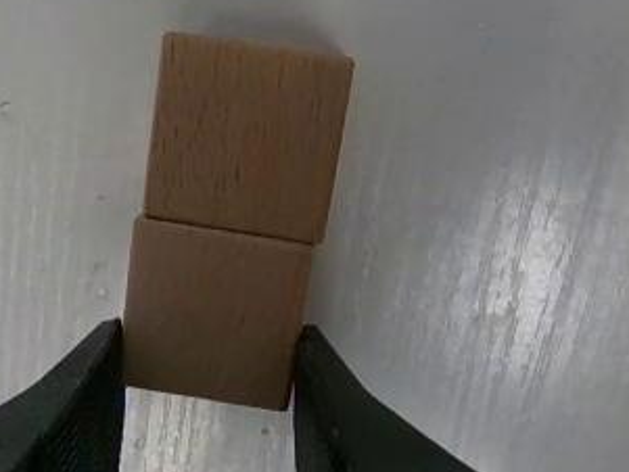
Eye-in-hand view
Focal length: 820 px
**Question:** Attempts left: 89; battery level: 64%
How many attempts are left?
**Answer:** There are 89 attempts left.

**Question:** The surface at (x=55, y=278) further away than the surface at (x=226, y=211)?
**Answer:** Yes.

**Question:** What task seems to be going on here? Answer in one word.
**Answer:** Grasping

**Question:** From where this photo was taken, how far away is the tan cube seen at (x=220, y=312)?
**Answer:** Approximately 5.2 in.

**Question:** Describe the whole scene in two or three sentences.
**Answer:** Two square-faced wooden blocks appear next to each other against a pale, shiny grey surface with faint streaks. Two black ridged fingers reach in from the bottom edge, one on each side of the lower block. A bright patch of reflected light shows on the right.

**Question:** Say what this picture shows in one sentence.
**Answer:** Two brown wooden blocks sit end to end over a pale grey surface, with dark gripper fingers on either side of the lower one.

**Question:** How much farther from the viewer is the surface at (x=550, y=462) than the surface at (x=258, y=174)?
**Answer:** Approximately 1.7 in.

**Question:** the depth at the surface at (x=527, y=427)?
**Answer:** Approximately 6.7 in.

